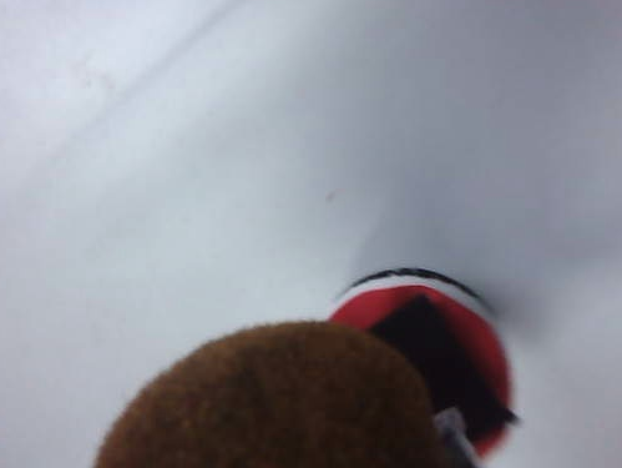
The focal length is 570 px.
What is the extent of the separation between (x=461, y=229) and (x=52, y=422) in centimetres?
16.3

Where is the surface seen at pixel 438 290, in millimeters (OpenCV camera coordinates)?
(31, 14, 138)

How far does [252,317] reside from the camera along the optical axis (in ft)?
0.651

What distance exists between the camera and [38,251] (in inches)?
8.35

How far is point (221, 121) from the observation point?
0.631 feet

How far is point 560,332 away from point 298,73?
119 mm

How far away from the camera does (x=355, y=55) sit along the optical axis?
0.180 m

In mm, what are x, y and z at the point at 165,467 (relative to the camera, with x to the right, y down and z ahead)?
(-17, 28, 71)

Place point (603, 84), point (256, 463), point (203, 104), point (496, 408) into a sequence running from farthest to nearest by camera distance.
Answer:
point (203, 104), point (603, 84), point (496, 408), point (256, 463)

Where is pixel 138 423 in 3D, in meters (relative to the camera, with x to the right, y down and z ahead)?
(-0.022, 0.024, 0.076)

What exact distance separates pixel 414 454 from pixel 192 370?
32mm

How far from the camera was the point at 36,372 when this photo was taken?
0.218m

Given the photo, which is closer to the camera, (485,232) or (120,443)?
(120,443)

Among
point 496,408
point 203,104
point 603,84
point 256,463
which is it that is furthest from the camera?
point 203,104

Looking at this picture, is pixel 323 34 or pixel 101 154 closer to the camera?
pixel 323 34

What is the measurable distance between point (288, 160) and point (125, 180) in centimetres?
5.8

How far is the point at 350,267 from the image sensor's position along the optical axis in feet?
0.620

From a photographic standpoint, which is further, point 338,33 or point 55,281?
point 55,281

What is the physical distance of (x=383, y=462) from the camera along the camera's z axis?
7.1cm

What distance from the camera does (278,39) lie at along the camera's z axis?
185mm

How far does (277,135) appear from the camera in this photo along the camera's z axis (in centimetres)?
18.9

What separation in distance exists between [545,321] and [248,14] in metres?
0.138

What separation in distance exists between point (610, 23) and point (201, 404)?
6.34 inches
